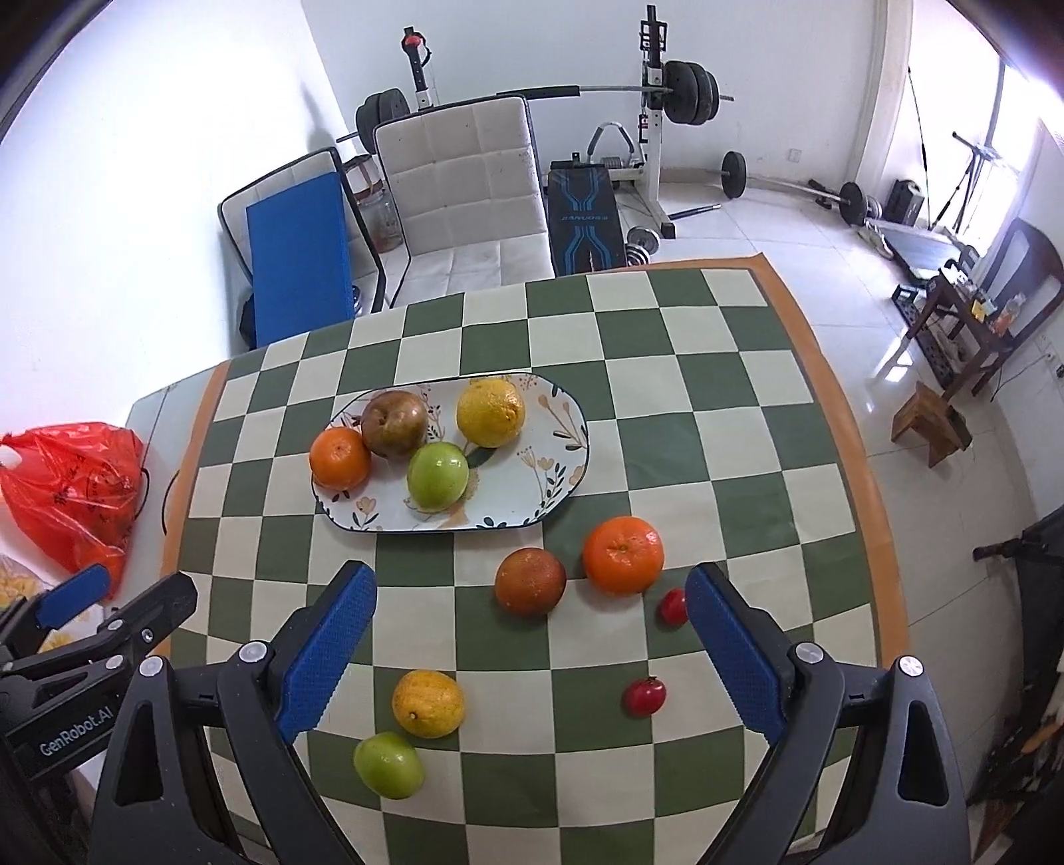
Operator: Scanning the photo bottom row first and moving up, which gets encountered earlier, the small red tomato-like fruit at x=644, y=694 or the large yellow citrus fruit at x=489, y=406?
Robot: The small red tomato-like fruit
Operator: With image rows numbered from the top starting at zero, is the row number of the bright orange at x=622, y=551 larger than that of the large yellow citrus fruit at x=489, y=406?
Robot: Yes
